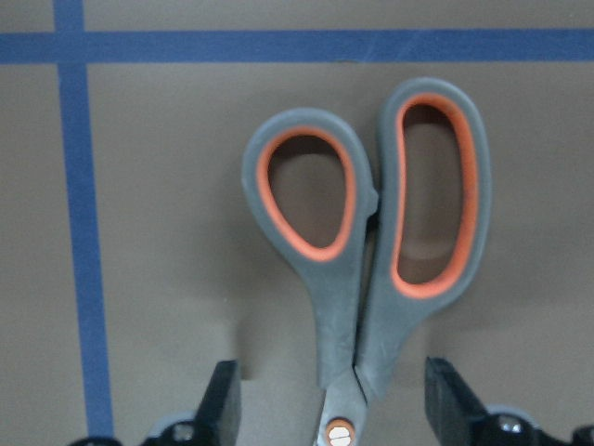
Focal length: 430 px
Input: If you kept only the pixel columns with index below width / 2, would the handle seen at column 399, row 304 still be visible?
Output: no
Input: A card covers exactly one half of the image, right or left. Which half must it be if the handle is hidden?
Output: right
